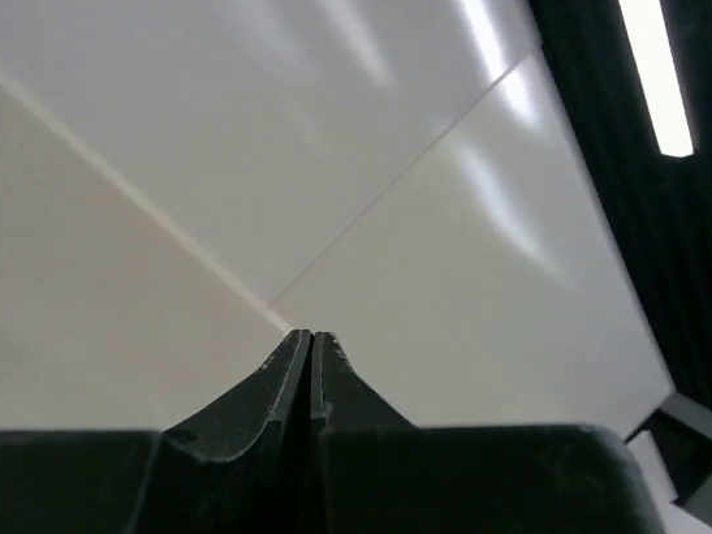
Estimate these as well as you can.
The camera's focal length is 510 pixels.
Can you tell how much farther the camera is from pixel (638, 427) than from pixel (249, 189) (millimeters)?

750mm.

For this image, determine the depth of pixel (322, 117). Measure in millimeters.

733mm.

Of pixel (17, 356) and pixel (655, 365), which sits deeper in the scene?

Pixel (655, 365).

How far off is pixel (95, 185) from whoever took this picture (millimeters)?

617mm.

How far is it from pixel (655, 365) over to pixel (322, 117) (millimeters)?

1172mm.

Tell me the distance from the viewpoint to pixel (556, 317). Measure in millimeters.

1121mm.

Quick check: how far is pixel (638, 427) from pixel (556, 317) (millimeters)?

613mm.

